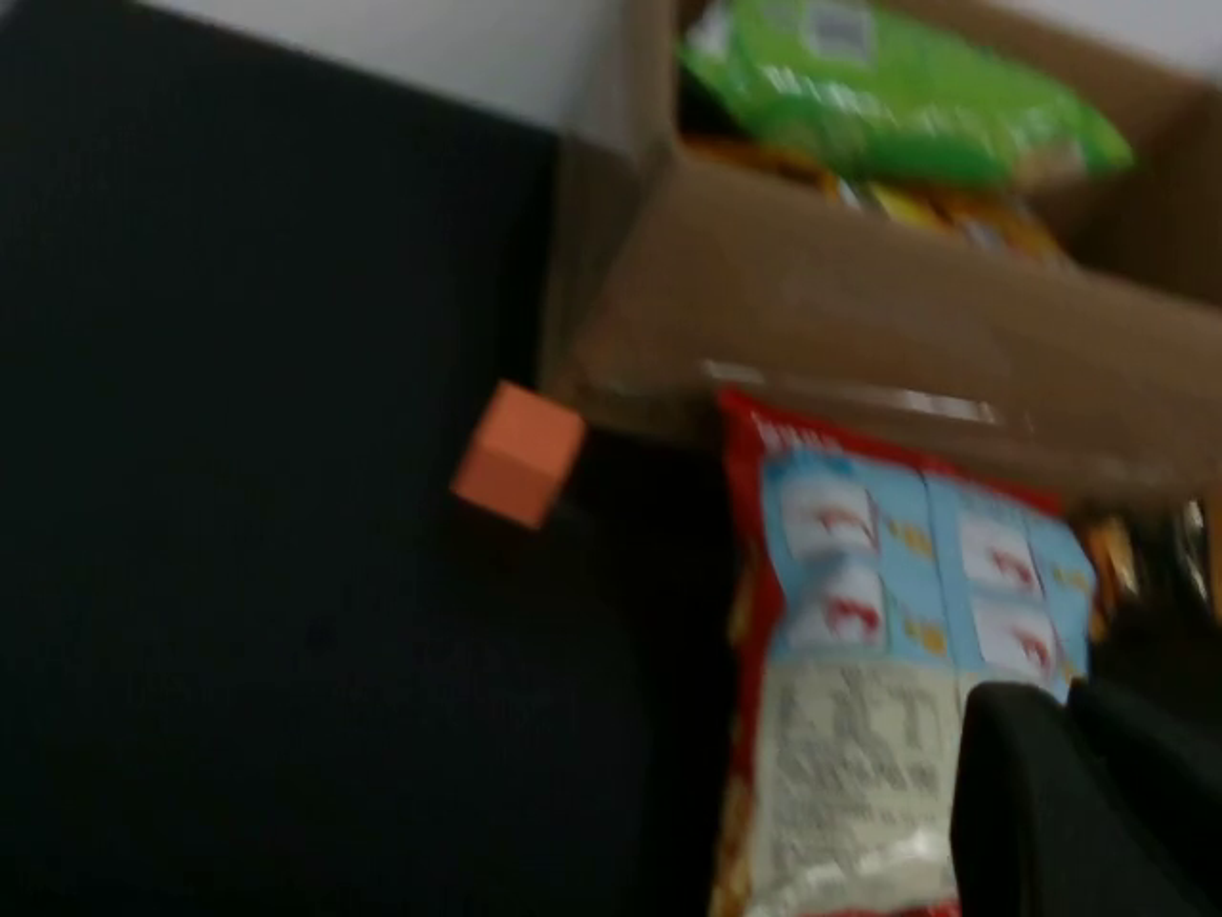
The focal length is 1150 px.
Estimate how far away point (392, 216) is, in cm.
55.3
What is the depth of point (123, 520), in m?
0.41
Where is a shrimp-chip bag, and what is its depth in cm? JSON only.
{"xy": [860, 652], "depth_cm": 38.2}
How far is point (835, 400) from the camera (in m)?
0.48
